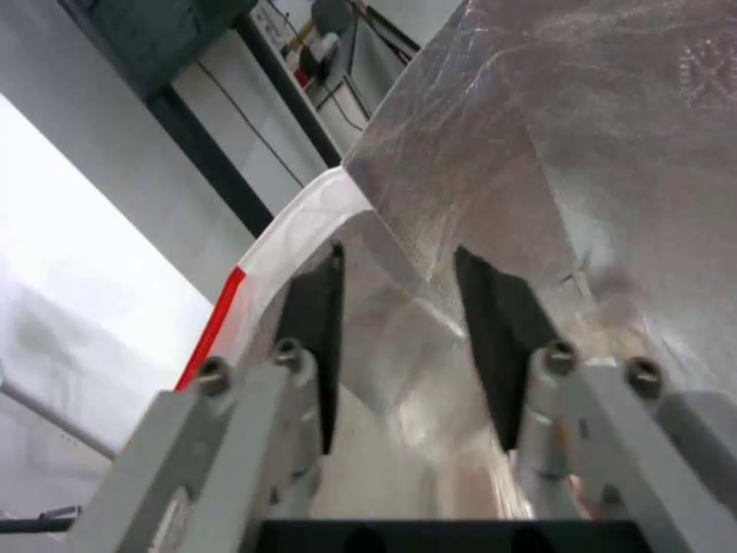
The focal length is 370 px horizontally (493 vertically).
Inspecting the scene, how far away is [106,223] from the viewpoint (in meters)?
0.653

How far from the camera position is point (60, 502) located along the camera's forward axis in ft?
3.367

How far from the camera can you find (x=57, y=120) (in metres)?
0.600

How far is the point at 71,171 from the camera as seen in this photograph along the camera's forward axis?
1.986 ft

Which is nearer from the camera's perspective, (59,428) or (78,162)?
(78,162)

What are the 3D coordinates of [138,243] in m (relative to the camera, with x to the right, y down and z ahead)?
(-0.420, -0.043, 0.674)

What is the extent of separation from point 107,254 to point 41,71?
0.240 metres

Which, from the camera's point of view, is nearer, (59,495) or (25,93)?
(25,93)

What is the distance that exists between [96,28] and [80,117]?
0.146m

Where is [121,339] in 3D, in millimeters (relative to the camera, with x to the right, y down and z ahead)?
(-536, 105, 800)

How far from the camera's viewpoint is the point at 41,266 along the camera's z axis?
2.317 feet

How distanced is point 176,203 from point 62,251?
0.206 metres

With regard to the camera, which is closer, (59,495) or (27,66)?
(27,66)

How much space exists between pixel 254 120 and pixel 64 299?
0.535 meters

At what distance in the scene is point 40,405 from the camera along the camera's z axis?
3.025ft

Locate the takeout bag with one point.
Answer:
(538, 154)

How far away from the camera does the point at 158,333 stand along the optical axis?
2.590ft

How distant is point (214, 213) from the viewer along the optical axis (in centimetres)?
83.1
